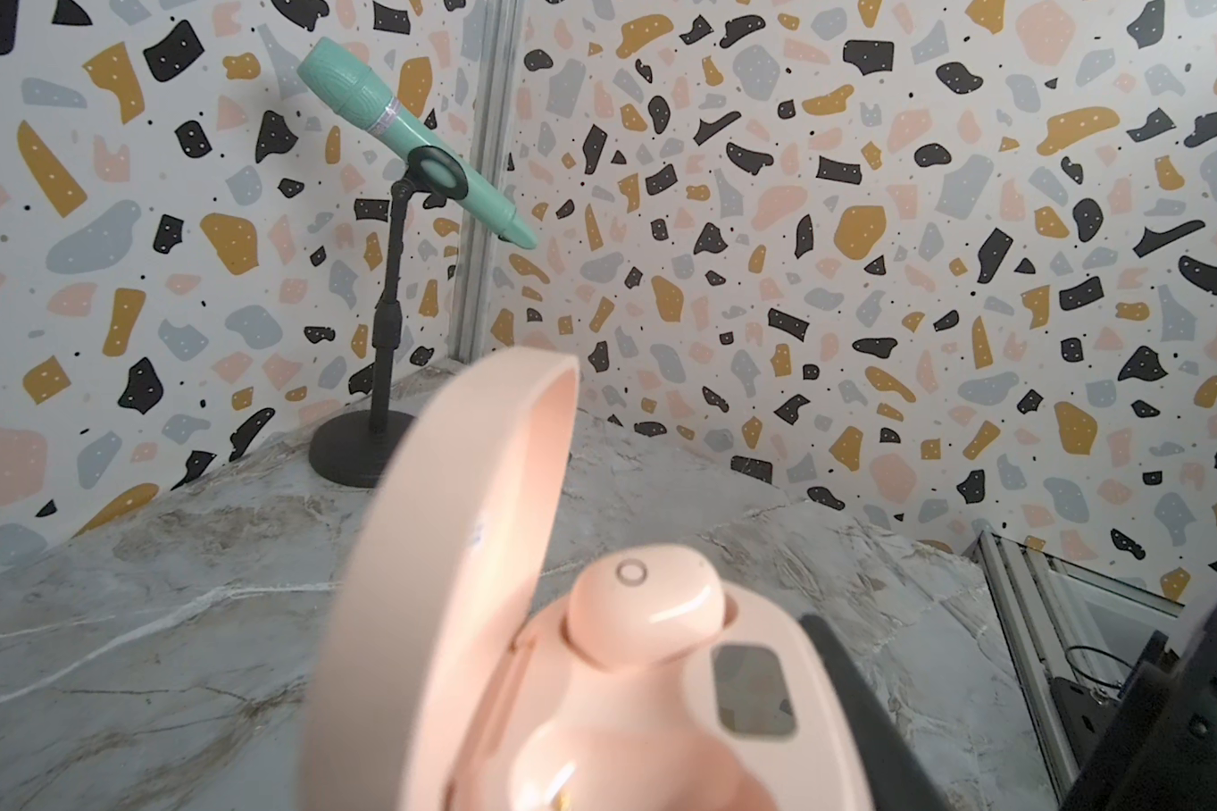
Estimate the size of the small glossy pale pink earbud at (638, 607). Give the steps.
Actual size: about 2.1 cm
Edge pixels: (567, 626), (721, 585)
Size in pixels = sqrt((721 - 567)^2 + (626 - 585)^2) = 159 px
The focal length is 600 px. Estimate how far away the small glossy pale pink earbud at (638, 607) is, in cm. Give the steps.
Distance = focal length * actual size / size in pixels = 600 * 2.1 / 159 = 7.9 cm
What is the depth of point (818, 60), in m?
0.69
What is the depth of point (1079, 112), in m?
0.63
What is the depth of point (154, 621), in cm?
39.1
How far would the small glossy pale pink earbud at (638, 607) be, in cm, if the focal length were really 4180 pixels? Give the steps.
Distance = focal length * actual size / size in pixels = 4180 * 2.1 / 159 = 55.2 cm
